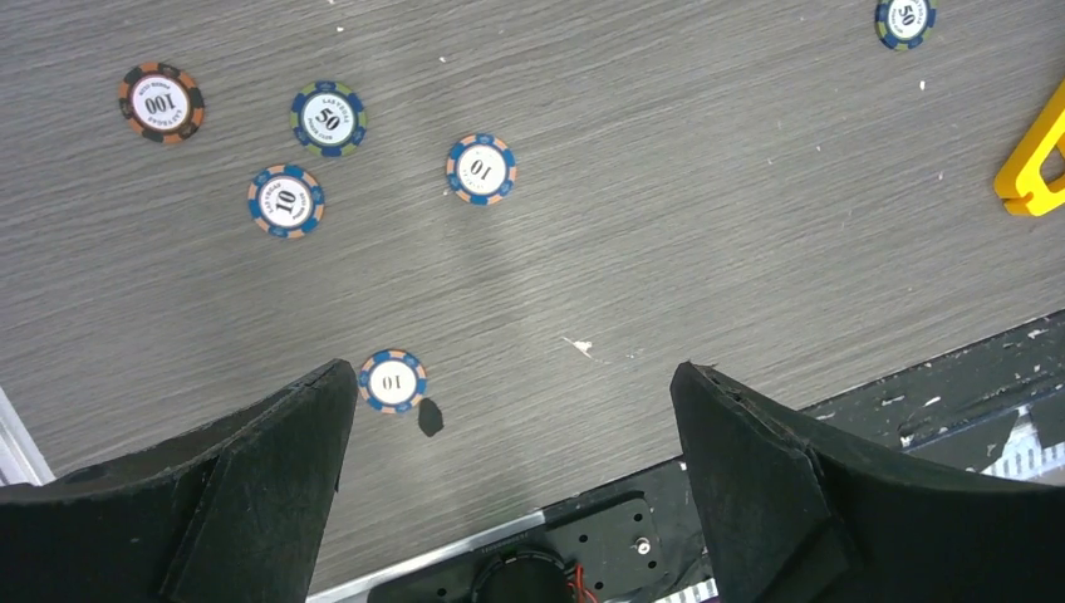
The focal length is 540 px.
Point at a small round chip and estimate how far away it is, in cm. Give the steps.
Location: (286, 195)
Edges: (248, 201), (324, 201)
Apparent size = 324 - 248 = 76 px
Real size: about 4.1 cm
Distance from the camera = focal length * real size / apparent size = 540 * 4.1 / 76 = 29.1 cm
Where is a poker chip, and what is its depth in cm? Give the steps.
Location: (161, 99)
Edges: (118, 103), (204, 103)
Apparent size = 204 - 118 = 86 px
Real size: about 4.2 cm
Distance from the camera = focal length * real size / apparent size = 540 * 4.2 / 86 = 26.4 cm
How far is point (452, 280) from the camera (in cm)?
32.7
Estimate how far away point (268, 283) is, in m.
0.311
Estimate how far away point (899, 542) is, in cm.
6.1
